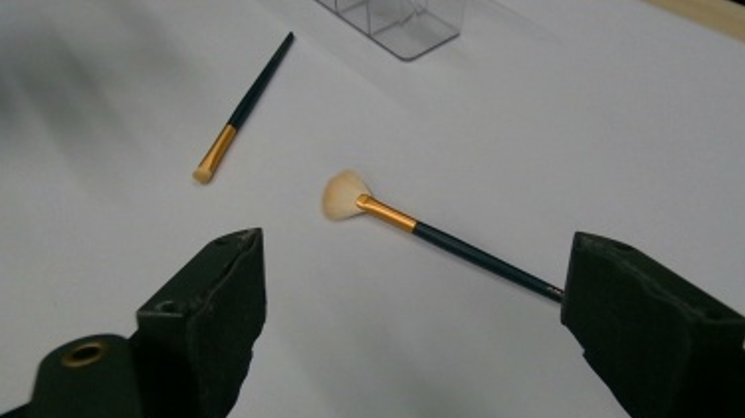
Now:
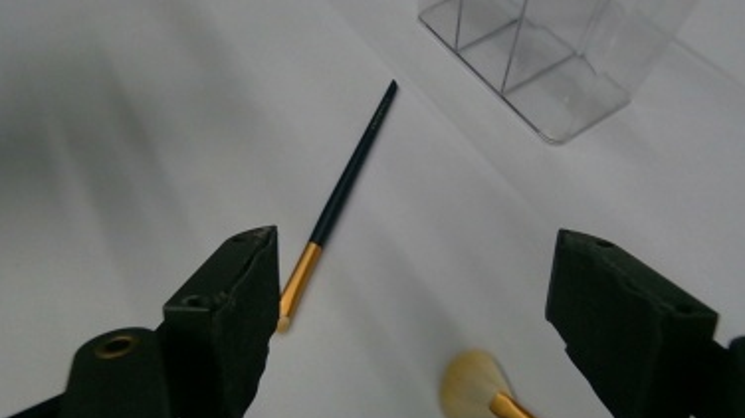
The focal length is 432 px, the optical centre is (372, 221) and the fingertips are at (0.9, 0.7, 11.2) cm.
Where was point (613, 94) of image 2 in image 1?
[447, 30]
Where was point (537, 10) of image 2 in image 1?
out of view
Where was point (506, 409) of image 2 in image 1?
[368, 204]
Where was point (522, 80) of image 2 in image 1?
[383, 26]
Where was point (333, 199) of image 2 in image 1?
[246, 99]
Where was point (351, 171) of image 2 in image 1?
[260, 83]
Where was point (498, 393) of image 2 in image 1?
[362, 195]
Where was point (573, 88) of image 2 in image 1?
[420, 29]
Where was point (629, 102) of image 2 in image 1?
[458, 34]
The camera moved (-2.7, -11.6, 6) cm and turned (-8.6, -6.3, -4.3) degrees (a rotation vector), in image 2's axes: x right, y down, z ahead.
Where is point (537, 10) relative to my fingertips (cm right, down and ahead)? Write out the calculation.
Same point in image 1: out of view, so can't triangulate
Depth: about 18.1 cm
Right of the camera = (x - centre x) * depth / focal length = (537 - 372) * 18.1 / 432 = 6.9 cm
Down from the camera = (y - centre y) * depth / focal length = (10 - 221) * 18.1 / 432 = -8.8 cm
Offset = (right, down, depth) - fingertips = (6.9, -8.8, 18.1) - (0.9, 0.7, 11.2) = (6.0, -9.5, 6.9) cm
Between the fingers? no
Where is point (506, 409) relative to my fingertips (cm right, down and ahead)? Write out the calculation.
Same point in image 1: (368, 204)
Lens distortion: small
Corrected for the turn = (368, 204) rotated by (8.6, 6.3, 4.3) degrees = (420, 139)
Parallax in y = 139 - 409 = -270 px
Pixels from centre = 139 - 221 = -82 px
Depth = (focal length * move down - pixels from centre * move ahead) / parallax = (432 * (-11.6) - (-82) * 6) / (-270) = (-5011.2 - (-492)) / (-270) = -4519.2 / (-270) = 16.7 cm
Right of the camera = (x - centre x) * depth / focal length = (506 - 372) * 16.7 / 432 = 5.2 cm
Down from the camera = (y - centre y) * depth / focal length = (409 - 221) * 16.7 / 432 = 7.3 cm
Offset = (right, down, depth) - fingertips = (5.2, 7.3, 16.7) - (0.9, 0.7, 11.2) = (4.3, 6.6, 5.5) cm
Between the fingers? no
